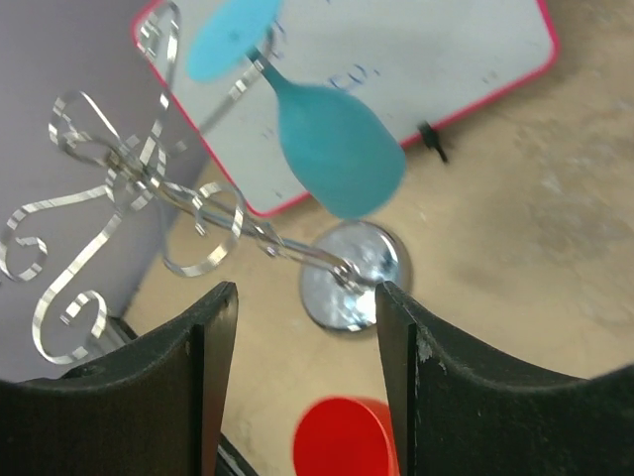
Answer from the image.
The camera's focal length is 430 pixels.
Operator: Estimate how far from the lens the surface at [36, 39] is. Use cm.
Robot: 56.9cm
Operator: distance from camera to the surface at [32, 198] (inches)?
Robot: 25.0in
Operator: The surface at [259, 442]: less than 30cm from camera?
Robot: No
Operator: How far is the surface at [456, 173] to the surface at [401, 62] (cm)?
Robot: 14.1cm
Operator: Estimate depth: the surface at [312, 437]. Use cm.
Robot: 34.0cm
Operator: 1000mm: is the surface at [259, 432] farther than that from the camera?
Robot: No
